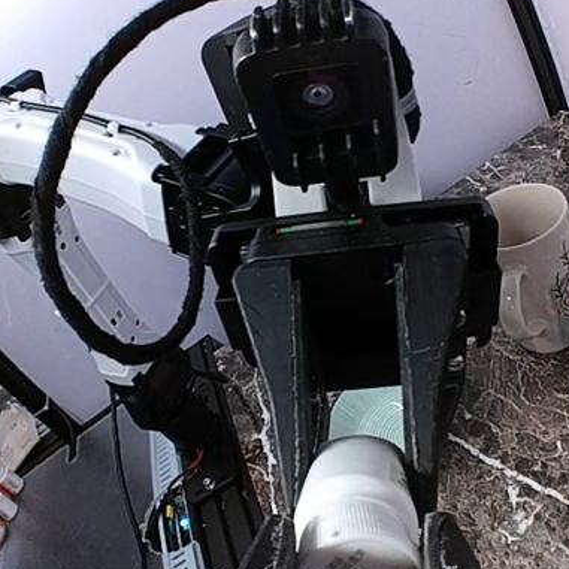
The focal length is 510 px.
Where should a robot be, right or left of the beige mug, to pull it away from the side edge of the picture it's nearest? Left
If a zoomed-in crop is centered on the beige mug and I want it on the white bottle at pixel column 356, row 515 instead, which way do I slide the crop, right or left? Left
Which side of the photo, bottom or top, should a crop start from so that the beige mug disappears before the white bottle at pixel column 356, row 515? Top
